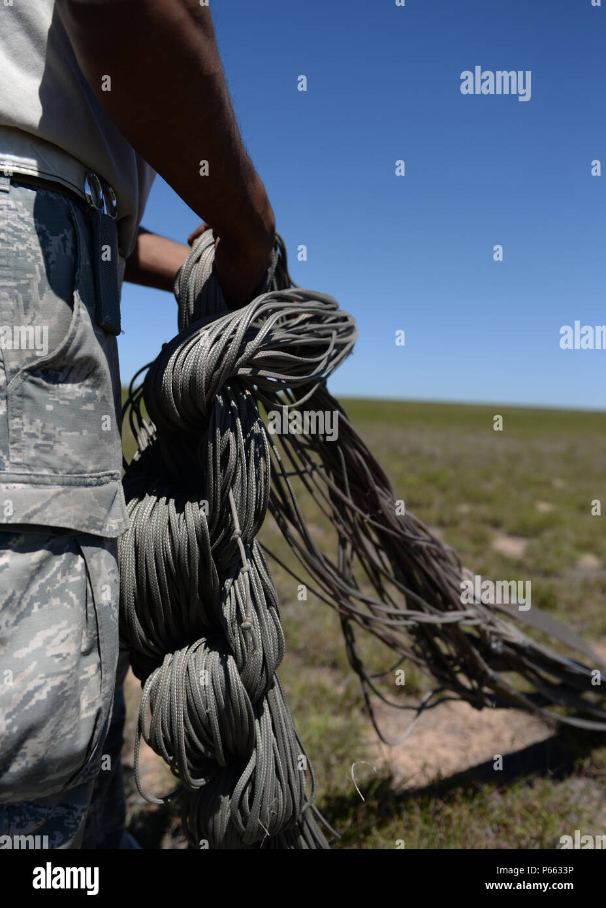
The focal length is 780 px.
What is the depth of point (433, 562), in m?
1.25
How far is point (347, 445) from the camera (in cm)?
115.3
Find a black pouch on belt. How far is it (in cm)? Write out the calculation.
Location: (106, 272)
Endpoints: (102, 211), (110, 333)
Span in the image = sqrt((110 - 102)^2 + (333 - 211)^2) = 122 px
True span ≈ 13.0 cm
Depth = focal length * true span / span in the image = 780 * 13.0 / 122 = 83.1 cm
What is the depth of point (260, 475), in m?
0.95
